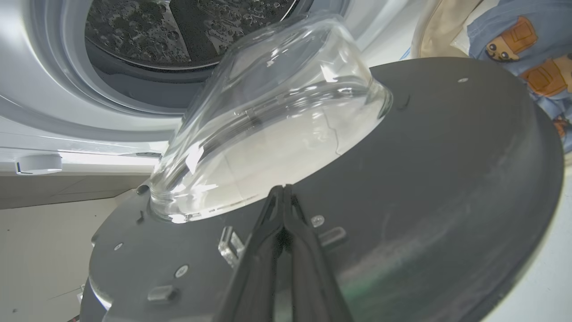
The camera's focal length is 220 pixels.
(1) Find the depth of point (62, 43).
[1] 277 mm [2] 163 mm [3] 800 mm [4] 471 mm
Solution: 2
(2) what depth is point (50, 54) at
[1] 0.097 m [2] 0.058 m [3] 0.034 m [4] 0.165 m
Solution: 4
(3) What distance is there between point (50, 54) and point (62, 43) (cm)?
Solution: 1.5 cm
